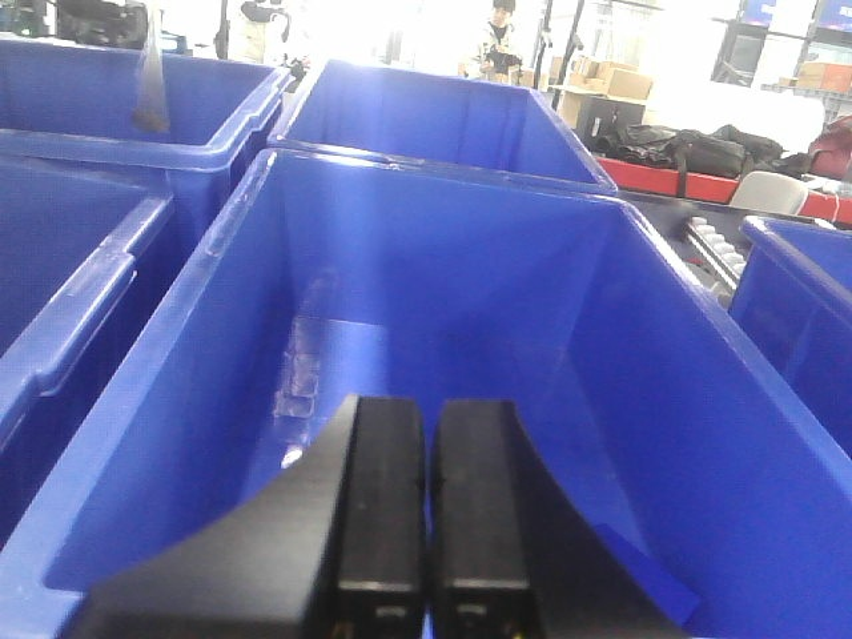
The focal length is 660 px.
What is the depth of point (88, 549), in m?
0.244
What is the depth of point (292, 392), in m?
0.560
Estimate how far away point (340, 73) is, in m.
0.995
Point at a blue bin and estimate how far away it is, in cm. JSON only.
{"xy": [380, 113], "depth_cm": 102.4}
